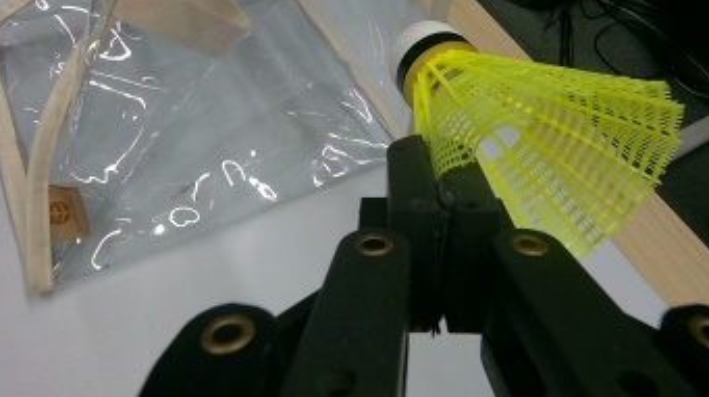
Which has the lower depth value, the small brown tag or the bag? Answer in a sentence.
Of the small brown tag and the bag, the one in front from the camera's view is the small brown tag.
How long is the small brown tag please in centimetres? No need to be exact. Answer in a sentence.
The maximum extent of the small brown tag is roughly 3 cm.
